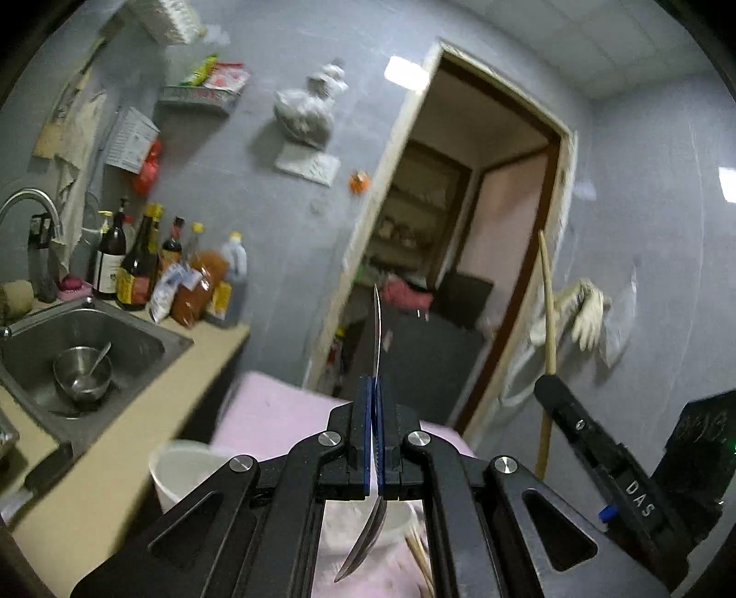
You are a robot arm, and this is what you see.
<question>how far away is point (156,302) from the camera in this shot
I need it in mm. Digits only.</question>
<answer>543</answer>
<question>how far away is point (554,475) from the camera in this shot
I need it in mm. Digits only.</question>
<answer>699</answer>
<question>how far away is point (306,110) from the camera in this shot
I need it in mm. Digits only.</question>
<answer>600</answer>
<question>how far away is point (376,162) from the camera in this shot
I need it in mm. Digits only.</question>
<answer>758</answer>
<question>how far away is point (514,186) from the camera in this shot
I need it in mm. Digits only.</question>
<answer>1481</answer>
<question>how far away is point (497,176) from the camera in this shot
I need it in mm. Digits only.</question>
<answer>1696</answer>
